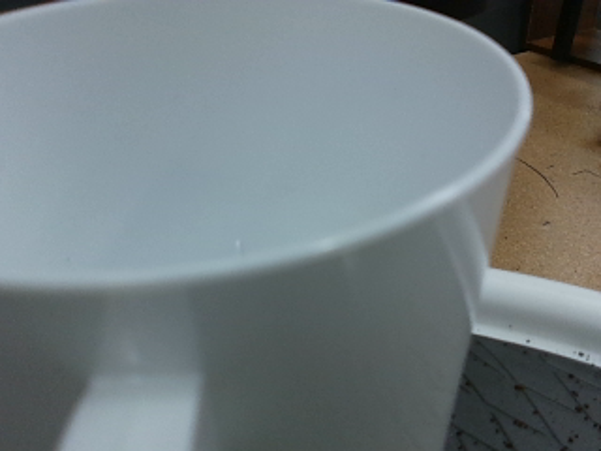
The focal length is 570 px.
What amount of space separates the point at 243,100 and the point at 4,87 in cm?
3.7

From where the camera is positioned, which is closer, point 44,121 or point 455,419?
point 44,121

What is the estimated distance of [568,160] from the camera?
2.028 ft

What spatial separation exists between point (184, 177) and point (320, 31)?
37 millimetres

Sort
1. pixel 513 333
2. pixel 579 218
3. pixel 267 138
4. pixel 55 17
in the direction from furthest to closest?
pixel 579 218
pixel 513 333
pixel 267 138
pixel 55 17

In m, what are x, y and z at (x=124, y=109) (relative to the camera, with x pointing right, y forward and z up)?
(-0.031, 0.097, 0.019)

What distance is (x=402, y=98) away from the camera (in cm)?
8.9

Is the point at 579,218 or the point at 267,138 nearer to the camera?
the point at 267,138

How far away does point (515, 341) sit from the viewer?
5.58 inches

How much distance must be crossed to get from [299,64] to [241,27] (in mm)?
11

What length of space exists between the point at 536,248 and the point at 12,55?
0.46 m

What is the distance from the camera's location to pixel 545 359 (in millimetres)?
137

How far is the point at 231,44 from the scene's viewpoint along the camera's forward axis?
0.10m

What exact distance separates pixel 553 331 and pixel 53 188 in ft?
0.38

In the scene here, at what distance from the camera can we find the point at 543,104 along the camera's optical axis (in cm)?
75.7

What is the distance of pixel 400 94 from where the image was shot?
0.09 metres

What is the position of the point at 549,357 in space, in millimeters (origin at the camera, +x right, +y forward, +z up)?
(57, 137, -31)

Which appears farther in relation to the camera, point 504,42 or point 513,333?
point 504,42

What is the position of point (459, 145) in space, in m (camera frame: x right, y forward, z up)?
(0.020, 0.079, 0.011)

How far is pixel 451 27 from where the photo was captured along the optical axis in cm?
7.7

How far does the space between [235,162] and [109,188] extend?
2.3 centimetres

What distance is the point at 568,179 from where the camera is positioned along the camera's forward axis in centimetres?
58.3

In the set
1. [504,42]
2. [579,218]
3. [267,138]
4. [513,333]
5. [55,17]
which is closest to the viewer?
[55,17]
